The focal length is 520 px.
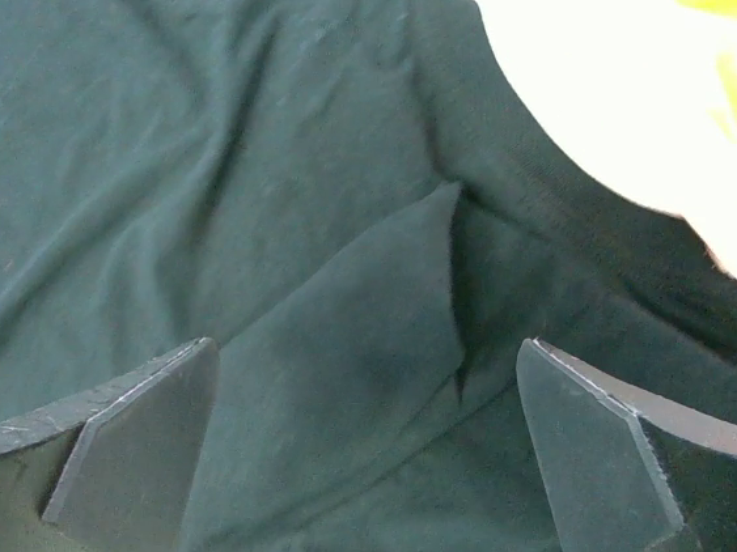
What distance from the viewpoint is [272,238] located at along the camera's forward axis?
223 millimetres

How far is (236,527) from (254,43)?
21.2 centimetres

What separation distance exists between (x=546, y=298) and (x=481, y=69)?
0.311 ft

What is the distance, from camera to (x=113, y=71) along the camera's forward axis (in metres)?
0.24

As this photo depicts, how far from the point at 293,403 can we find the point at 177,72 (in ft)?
0.53

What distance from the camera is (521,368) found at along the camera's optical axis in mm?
144

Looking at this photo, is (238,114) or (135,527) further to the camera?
(238,114)

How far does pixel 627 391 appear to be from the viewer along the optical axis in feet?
0.32

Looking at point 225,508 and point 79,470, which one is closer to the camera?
point 79,470

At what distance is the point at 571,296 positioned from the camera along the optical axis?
19.3 centimetres

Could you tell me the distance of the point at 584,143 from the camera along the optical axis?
194mm

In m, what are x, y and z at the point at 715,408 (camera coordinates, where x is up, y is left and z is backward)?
(-0.047, -0.122, -0.180)

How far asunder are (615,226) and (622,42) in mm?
67

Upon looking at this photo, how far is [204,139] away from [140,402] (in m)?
0.16

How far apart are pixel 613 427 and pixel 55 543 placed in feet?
0.30

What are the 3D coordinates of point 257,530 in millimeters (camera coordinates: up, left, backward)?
(-109, 47, -218)

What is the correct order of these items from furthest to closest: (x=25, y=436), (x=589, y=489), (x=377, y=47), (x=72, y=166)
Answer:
1. (x=72, y=166)
2. (x=377, y=47)
3. (x=589, y=489)
4. (x=25, y=436)

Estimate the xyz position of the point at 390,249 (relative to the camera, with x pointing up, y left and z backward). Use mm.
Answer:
(11, -9, -210)

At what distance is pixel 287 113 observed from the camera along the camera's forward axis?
0.734ft

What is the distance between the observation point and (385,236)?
21.1cm

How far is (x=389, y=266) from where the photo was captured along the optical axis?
0.21 meters

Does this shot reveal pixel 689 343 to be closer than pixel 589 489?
No

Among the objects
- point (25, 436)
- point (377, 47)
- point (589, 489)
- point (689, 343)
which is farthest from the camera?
point (377, 47)
